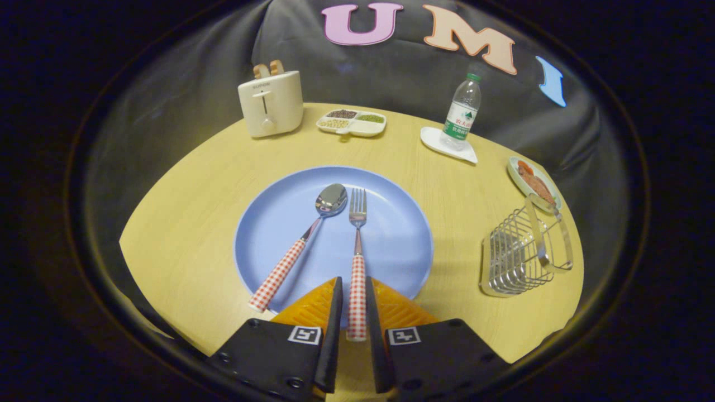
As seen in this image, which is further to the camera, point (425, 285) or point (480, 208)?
point (480, 208)

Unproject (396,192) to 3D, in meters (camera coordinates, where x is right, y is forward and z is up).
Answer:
(0.045, 0.233, 0.023)

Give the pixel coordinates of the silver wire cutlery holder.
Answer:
[516, 256]

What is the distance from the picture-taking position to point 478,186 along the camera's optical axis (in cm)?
30.3

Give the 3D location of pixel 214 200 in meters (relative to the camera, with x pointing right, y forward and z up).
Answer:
(-0.249, 0.236, 0.016)

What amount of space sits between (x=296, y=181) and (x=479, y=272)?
27.9 cm

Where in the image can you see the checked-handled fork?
(357, 263)

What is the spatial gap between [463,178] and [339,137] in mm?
280

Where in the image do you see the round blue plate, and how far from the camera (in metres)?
(391,245), 0.201 metres

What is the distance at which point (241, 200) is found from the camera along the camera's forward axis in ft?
0.784

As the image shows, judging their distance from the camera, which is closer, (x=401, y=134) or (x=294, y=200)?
(x=294, y=200)

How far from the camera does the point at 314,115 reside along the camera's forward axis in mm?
469

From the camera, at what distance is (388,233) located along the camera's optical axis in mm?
212

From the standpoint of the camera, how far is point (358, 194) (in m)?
0.247

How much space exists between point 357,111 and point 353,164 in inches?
10.97

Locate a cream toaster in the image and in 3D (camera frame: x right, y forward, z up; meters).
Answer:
(271, 103), at (-0.192, 0.290, 0.256)

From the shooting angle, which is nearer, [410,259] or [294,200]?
[410,259]

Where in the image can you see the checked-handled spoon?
(302, 245)

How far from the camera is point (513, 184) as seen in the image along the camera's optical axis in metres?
0.327

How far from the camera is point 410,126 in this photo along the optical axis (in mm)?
458

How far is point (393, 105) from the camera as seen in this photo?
56.3cm

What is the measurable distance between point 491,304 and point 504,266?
0.223ft
